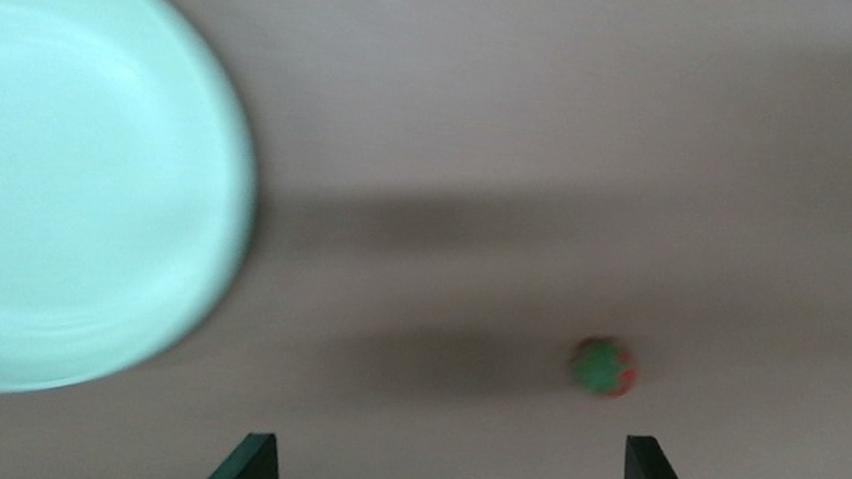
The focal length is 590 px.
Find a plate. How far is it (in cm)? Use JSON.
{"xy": [91, 158], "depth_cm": 26.2}
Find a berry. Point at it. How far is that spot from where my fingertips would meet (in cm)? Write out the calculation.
Where the fingertips would meet: at (453, 448), depth: about 16.4 cm
Berry: at (605, 367), depth: about 30.9 cm
Forward = object depth - fingertip depth = 30.9 - 16.4 = 14.5 cm
Right of the fingertips: about 7.1 cm
Down from the fingertips: about 1.2 cm
Distance = sqrt(forward^2 + right^2 + down^2) = sqrt(14.5^2 + 7.1^2 + 1.2^2) = 16.2 cm
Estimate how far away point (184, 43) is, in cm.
24.3
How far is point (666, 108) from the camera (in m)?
0.305
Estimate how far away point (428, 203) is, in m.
0.296
